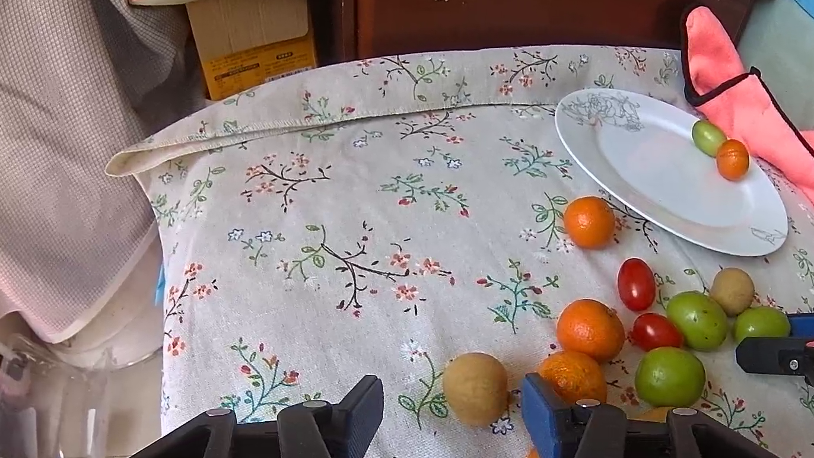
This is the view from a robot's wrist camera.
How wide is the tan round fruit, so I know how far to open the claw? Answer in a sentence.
That'd be about 26 mm.

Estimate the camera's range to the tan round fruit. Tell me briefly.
167 mm from the camera.

